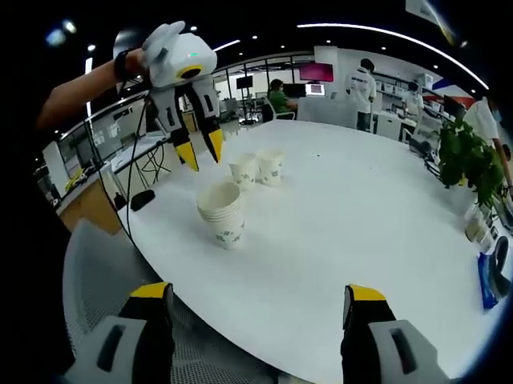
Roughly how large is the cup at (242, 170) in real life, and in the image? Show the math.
Physical span ~ 9.1 cm
Endpoints: (242, 154), (242, 189)
Span in the image = 189 - 154 = 35 px
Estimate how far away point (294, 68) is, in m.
3.93
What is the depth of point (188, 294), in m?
0.24
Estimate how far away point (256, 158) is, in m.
0.42
